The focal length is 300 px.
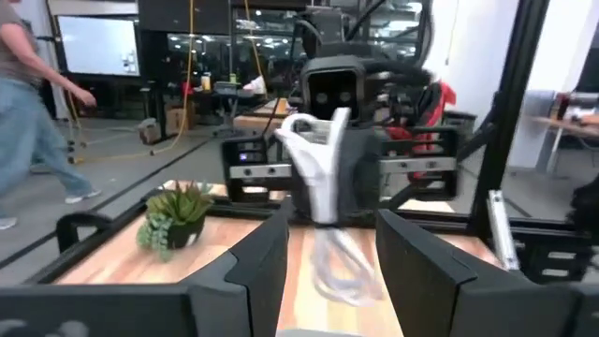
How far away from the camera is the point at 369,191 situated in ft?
0.659

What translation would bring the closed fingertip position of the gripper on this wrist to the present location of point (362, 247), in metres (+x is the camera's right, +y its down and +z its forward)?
(0.105, 0.126, 0.469)

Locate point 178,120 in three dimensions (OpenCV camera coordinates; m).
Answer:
(-1.726, -0.712, 4.202)

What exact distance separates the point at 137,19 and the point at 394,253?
15.937 feet

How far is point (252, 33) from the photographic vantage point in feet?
13.060

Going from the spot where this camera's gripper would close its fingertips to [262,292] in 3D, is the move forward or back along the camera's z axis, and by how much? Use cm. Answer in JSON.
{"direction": "back", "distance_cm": 4.2}

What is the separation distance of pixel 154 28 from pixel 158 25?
0.063m

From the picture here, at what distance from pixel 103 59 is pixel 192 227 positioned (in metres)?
4.660

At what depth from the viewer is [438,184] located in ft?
0.767

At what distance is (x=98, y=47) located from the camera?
13.234ft

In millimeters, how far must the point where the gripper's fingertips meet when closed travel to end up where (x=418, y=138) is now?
147

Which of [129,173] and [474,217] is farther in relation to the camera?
[129,173]

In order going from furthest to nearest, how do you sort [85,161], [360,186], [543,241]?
[85,161] > [543,241] > [360,186]

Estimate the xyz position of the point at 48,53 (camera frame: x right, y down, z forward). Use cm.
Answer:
(-300.2, -138.9, 354.2)

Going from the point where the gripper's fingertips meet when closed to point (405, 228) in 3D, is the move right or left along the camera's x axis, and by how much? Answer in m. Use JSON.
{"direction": "right", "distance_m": 0.020}

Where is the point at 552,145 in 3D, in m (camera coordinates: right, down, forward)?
(2.877, -0.298, 3.450)

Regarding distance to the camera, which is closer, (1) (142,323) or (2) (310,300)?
(1) (142,323)

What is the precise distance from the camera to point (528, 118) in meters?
3.490

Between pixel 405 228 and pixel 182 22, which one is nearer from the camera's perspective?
pixel 405 228

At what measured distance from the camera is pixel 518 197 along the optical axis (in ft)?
9.618

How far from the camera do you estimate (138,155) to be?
350.2 cm

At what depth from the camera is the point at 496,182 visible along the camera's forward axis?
23.70 inches

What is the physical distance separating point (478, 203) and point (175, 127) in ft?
13.919

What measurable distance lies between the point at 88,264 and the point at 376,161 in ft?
1.642

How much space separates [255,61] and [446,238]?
3.929 m

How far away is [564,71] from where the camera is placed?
3332mm

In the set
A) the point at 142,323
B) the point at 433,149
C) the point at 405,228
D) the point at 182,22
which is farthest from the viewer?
the point at 182,22
